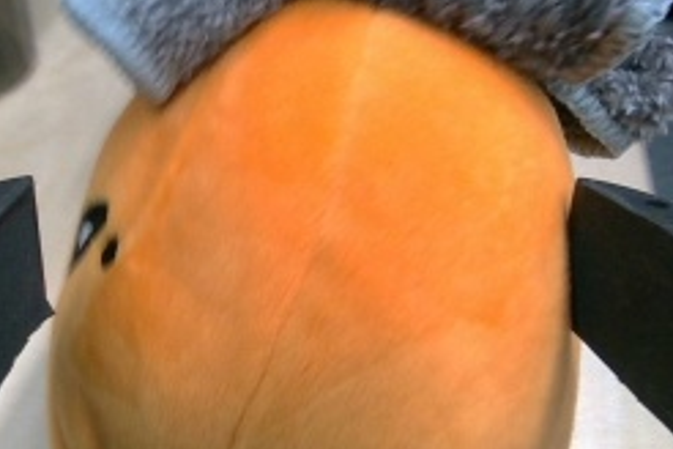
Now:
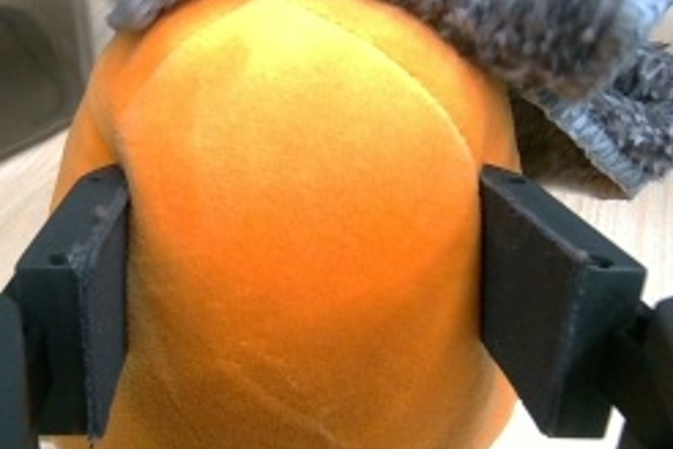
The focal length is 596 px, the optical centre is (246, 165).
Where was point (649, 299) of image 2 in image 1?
hidden
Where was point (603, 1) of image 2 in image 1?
moved
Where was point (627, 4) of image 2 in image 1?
moved
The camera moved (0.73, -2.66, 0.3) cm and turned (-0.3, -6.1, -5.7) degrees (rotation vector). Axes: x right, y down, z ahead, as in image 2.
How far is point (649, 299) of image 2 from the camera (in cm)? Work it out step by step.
Same point in image 1: hidden, so can't triangulate
Depth by eye ≈ 21.1 cm
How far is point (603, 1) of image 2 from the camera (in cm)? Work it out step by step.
Same point in image 1: it moved, so can't triangulate
Depth by eye ≈ 9.3 cm
